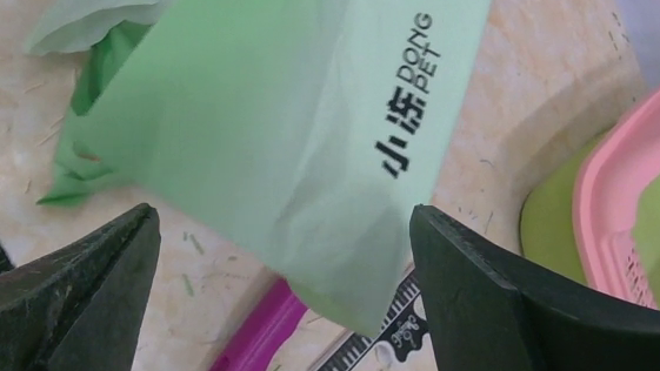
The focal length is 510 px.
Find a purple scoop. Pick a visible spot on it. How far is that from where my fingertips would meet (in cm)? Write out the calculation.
Where the fingertips would meet: pixel (288, 213), depth ≈ 14.9 cm
Purple scoop: pixel (240, 365), depth ≈ 29.6 cm
Ahead = object depth - fingertip depth = 29.6 - 14.9 = 14.7 cm
Right of the fingertips ≈ -3.2 cm
Down from the fingertips ≈ 11.0 cm
Distance = √(ahead² + right² + down²) = √(14.7² + (-3.2)² + 11.0²) = 18.6 cm
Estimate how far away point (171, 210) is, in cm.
31.0
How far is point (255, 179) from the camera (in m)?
0.139
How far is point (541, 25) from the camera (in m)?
0.544
